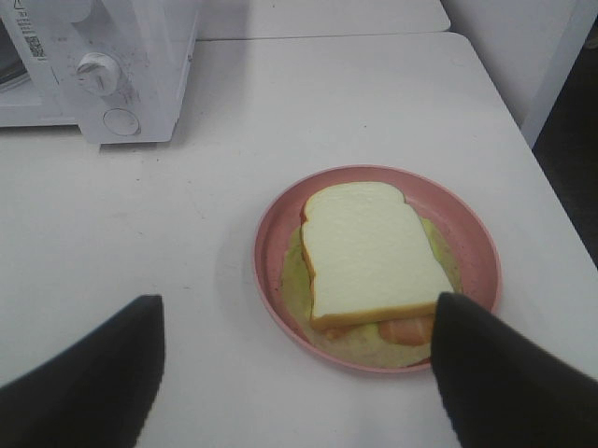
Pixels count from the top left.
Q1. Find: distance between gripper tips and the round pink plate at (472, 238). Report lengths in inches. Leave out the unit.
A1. 13.5

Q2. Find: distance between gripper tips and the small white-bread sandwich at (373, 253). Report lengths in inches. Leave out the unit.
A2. 10.3

